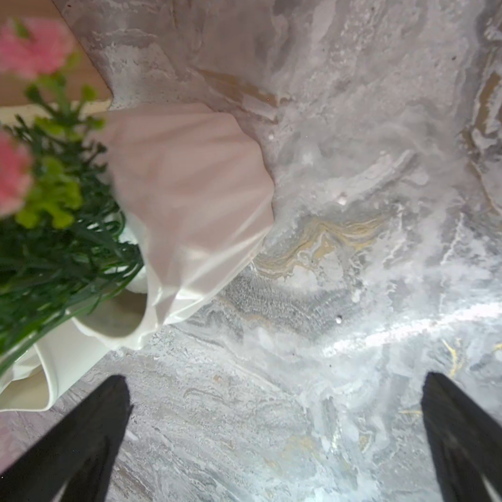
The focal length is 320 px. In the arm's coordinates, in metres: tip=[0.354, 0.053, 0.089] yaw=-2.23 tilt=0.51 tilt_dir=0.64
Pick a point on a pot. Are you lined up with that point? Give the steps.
Pot: at (190, 188)
Spot straight below the gripper: (348, 271)
Error right in the image ~ -0.046 m
Error up in the image ~ 0.048 m
Image right, in the arm's axes = (cos(yaw), sin(yaw)) = (cos(-2.23), sin(-2.23)) = (-0.612, -0.790)
Image up, in the arm's axes = (-sin(yaw), cos(yaw)) = (0.790, -0.612)
Move = error right * image right + error up * image up = -0.046 * (-0.612, -0.790) + 0.048 * (0.790, -0.612) = (0.066, 0.007) m
Goal = tip + move = (0.354, 0.053) + (0.066, 0.007) = (0.420, 0.060) m
Distance to move = sqrt(0.066**2 + 0.007**2) = 0.066 m
Lined up (within 0.02 m)? 0.066 >= 0.02, so no
